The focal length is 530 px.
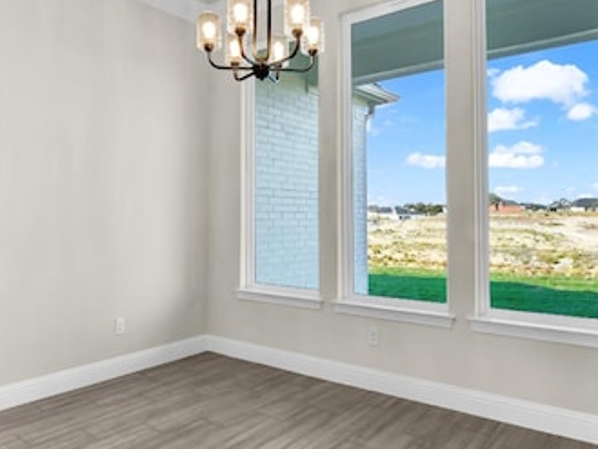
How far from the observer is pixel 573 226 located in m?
3.32

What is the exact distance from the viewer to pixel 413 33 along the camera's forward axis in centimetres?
387

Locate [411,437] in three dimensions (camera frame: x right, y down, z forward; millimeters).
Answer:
(629, 1202, 3127)

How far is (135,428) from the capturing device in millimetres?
3156

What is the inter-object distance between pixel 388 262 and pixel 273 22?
7.26ft

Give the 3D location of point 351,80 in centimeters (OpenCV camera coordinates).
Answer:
(40, -113, 415)

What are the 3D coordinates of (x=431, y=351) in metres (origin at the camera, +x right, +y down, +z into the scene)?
(0.87, 0.84, 3.63)

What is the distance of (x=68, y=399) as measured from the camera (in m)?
3.61

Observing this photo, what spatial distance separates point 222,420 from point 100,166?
2070 millimetres

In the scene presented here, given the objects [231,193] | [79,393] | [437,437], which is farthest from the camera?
[231,193]

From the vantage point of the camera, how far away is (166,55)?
447 centimetres

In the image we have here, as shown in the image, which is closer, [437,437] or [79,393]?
[437,437]

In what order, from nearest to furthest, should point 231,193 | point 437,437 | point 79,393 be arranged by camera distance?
point 437,437 → point 79,393 → point 231,193

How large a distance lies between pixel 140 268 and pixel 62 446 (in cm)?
166

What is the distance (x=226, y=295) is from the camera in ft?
15.7

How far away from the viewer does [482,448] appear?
3.01m

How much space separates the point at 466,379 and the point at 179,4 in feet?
12.3

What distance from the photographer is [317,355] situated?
4202 millimetres

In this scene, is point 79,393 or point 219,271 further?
point 219,271

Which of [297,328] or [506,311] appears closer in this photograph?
[506,311]

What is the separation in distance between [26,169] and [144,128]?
1091 mm

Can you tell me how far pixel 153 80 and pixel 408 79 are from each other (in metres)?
2.08

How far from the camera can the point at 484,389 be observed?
3.43 meters
